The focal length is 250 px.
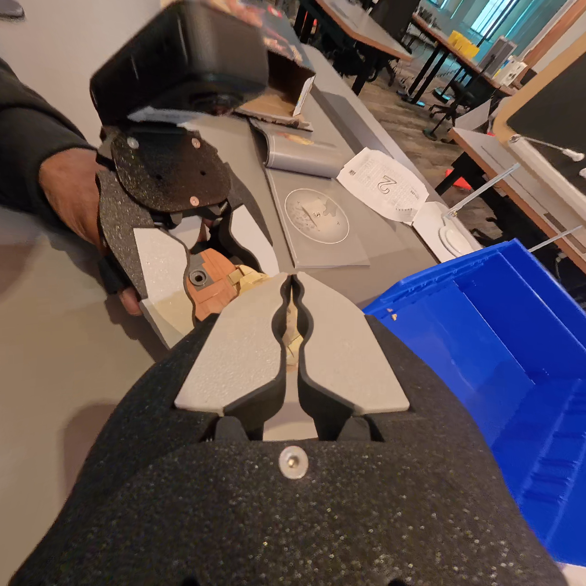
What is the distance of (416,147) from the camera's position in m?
3.142

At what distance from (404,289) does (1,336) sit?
32.9cm

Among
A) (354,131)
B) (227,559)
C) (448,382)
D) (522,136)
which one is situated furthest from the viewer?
(354,131)

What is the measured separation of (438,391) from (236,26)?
14.7 centimetres

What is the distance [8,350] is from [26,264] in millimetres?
74

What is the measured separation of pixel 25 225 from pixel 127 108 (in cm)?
18.6

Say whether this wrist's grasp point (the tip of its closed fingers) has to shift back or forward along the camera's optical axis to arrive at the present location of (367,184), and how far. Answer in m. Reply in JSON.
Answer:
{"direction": "forward", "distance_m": 0.325}

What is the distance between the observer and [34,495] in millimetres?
149

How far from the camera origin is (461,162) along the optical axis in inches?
58.21

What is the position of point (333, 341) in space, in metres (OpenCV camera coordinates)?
(0.014, 0.016, 0.084)

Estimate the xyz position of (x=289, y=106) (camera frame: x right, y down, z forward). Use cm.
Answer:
(-0.7, -39.2, 51.8)

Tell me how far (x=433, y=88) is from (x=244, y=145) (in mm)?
6328

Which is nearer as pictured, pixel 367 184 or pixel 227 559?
pixel 227 559

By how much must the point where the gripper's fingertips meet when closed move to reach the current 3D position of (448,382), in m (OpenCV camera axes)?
(0.195, 0.122, 0.164)

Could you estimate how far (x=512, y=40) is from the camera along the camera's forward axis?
4.682m

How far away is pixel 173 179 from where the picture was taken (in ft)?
0.506

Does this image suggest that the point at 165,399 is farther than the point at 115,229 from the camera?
No

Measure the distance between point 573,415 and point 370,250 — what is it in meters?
0.299

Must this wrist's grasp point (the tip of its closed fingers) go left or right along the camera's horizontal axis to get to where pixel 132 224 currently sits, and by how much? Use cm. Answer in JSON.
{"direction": "left", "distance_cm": 9.1}

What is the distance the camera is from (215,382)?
0.228 feet

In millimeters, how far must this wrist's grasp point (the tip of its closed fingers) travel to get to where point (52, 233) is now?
241

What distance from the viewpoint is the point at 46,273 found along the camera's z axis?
0.209m

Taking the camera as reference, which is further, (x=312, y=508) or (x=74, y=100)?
(x=74, y=100)

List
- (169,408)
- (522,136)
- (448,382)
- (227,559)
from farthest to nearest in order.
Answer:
1. (522,136)
2. (448,382)
3. (169,408)
4. (227,559)

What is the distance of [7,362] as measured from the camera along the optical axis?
173mm

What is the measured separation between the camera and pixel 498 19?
4.653 m

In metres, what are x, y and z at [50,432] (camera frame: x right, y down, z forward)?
(-0.162, 0.093, 0.164)
